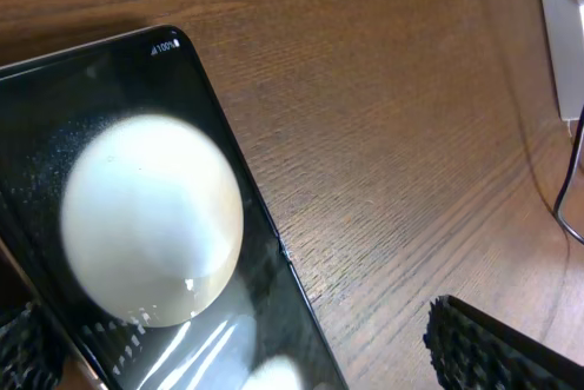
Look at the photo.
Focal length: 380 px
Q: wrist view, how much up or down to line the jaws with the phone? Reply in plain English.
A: Target offset 49 mm up.
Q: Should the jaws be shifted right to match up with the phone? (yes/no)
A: No
